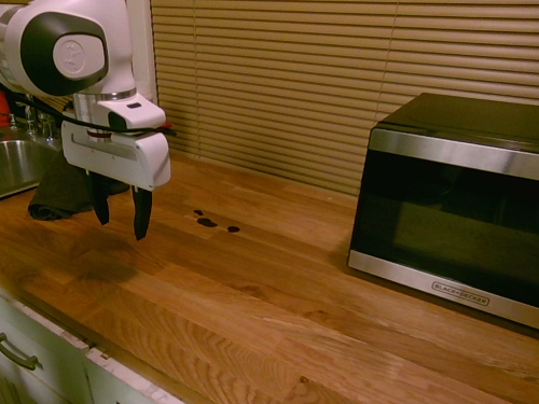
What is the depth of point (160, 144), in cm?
56.7
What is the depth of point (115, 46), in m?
0.526
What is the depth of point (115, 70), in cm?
54.1
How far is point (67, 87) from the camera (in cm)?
47.9
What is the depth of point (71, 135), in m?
0.644
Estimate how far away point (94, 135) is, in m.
0.588
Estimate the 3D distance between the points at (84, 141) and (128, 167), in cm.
9.7
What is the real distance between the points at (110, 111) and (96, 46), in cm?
8.0
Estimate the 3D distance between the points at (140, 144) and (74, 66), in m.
0.118
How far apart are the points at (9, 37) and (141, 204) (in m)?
0.259
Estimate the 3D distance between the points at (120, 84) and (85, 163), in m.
0.148
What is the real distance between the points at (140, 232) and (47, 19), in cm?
30.5
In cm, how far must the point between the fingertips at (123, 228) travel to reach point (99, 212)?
4.7
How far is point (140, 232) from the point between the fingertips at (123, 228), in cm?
5.1
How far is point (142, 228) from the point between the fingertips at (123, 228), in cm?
5.2
